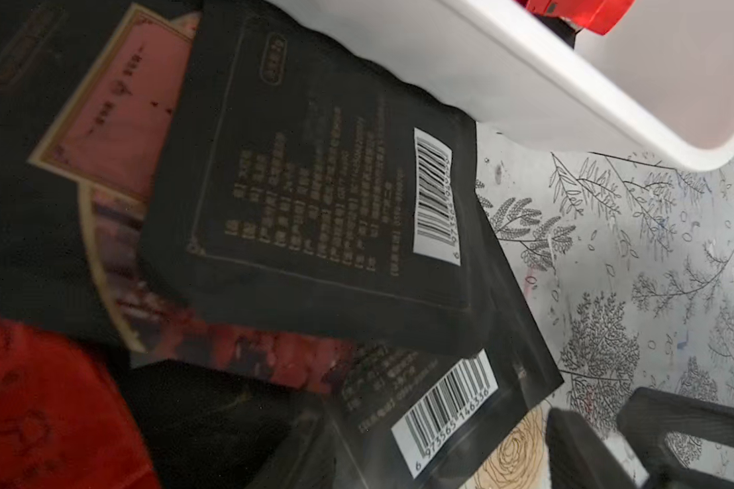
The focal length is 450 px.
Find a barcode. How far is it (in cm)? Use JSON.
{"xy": [462, 389], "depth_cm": 13.1}
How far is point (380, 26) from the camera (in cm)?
9.9
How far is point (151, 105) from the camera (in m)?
0.083
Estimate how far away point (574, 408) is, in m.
0.187
